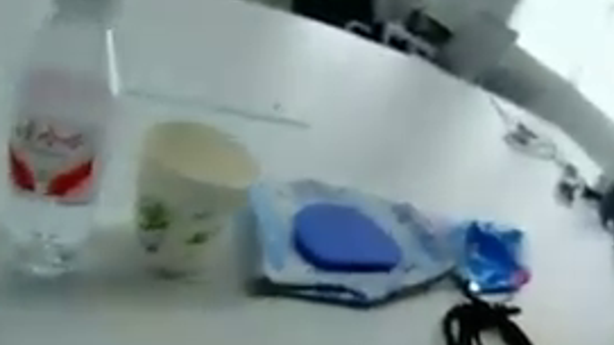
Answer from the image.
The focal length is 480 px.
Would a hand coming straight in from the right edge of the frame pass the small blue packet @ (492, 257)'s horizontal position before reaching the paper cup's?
Yes
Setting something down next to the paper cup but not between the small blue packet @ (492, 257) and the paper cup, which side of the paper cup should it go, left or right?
Left
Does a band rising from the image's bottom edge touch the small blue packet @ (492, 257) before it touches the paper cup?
Yes
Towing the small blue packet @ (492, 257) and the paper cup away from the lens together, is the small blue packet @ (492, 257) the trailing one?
No
